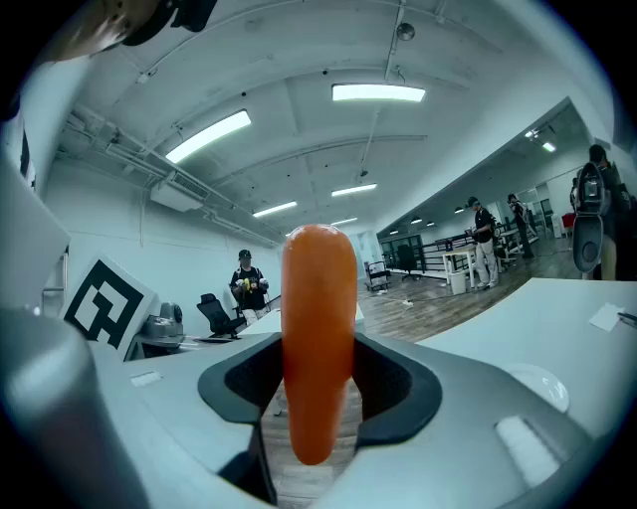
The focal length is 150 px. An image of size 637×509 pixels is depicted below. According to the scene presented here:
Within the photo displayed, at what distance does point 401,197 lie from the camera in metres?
3.662

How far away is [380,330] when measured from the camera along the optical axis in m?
1.788

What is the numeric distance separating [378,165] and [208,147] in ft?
11.524

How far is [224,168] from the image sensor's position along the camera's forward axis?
225.5 centimetres

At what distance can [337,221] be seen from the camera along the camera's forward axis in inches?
197.31

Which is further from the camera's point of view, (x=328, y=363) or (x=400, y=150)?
(x=400, y=150)

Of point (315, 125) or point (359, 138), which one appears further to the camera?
point (359, 138)

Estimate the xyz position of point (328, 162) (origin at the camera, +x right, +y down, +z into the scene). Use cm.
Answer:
(22.8, -199.3, 289.0)

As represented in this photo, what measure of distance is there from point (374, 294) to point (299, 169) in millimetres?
3269

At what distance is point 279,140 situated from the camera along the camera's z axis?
2.049 m

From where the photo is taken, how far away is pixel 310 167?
294.0 centimetres

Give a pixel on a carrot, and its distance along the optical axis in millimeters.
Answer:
(319, 338), 75 millimeters

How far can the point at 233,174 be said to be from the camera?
2436 mm

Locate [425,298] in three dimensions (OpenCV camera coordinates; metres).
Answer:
(1.869, 0.739, 2.257)

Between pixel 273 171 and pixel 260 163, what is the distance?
1.321 ft

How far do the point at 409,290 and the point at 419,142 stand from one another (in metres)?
3.237

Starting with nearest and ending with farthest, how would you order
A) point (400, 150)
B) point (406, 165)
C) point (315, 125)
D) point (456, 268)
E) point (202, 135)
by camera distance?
1. point (202, 135)
2. point (315, 125)
3. point (456, 268)
4. point (400, 150)
5. point (406, 165)

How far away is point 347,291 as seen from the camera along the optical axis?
0.083 m
